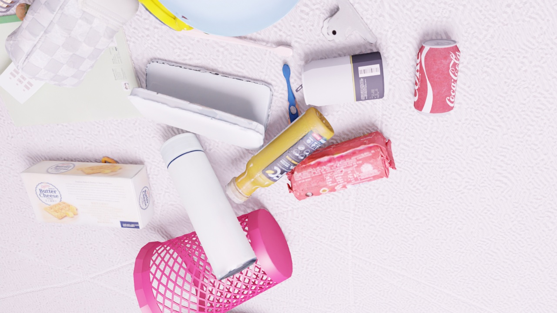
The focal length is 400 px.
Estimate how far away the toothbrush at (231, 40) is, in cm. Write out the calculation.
Edge pixels: (179, 32), (292, 53)
Actual size parallel to the image plane ≈ 16.7 cm
Apparent size = √((292 - 179)² + (53 - 32)²) = 115 px
Depth = focal length · actual size / apparent size = 400 · 16.7 / 115 = 58.1 cm
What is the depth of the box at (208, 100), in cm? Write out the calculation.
Edge pixels: (133, 89), (268, 119)
Actual size parallel to the image plane ≈ 21.6 cm
Apparent size = √((268 - 133)² + (119 - 89)²) = 138 px
Depth = focal length · actual size / apparent size = 400 · 21.6 / 138 = 62.6 cm
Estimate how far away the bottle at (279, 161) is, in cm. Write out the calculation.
Edge pixels: (229, 197), (325, 117)
Actual size parallel to the image plane ≈ 18.9 cm
Apparent size = √((325 - 229)² + (197 - 117)²) = 125 px
Depth = focal length · actual size / apparent size = 400 · 18.9 / 125 = 60.5 cm
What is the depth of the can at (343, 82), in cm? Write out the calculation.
Edge pixels: (301, 84), (383, 74)
Actual size parallel to the image plane ≈ 11.6 cm
Apparent size = √((383 - 301)² + (84 - 74)²) = 83 px
Depth = focal length · actual size / apparent size = 400 · 11.6 / 83 = 55.9 cm
